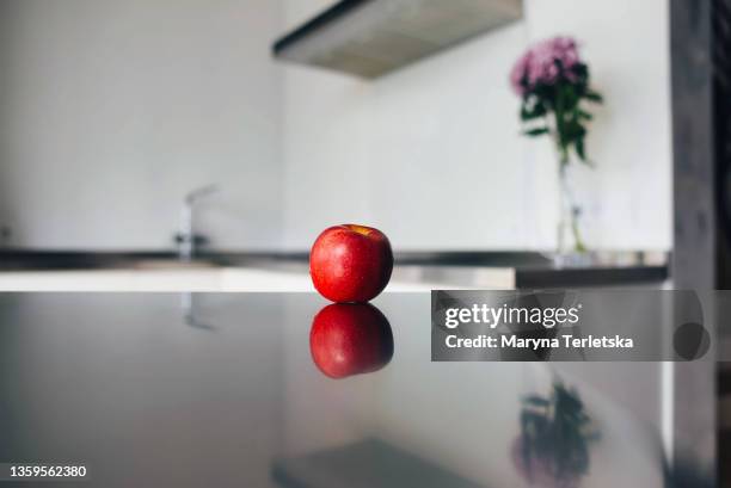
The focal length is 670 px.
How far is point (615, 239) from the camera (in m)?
1.333
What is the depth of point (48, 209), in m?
1.942
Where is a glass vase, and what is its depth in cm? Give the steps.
Pixel: (569, 218)
Edges: (565, 162), (570, 260)
Span in the image = √((570 − 565)² + (260 − 162)²) = 98 px
Physical span ≈ 20.3 cm
Distance = focal length × physical span / span in the image = 670 × 20.3 / 98 = 138.8 cm
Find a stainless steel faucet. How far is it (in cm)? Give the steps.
Pixel: (186, 223)
Edges: (183, 260), (201, 186)
Span in the image = √((201 − 183)² + (260 − 186)²) = 76 px
Physical span ≈ 24.2 cm
Distance = focal length × physical span / span in the image = 670 × 24.2 / 76 = 213.3 cm
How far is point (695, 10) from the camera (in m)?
1.106
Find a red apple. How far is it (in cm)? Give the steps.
Pixel: (350, 263)
Edges: (309, 272), (392, 253)
Span in the image = √((392 − 309)² + (272 − 253)²) = 85 px
Physical span ≈ 8.7 cm
Distance = focal length × physical span / span in the image = 670 × 8.7 / 85 = 68.6 cm
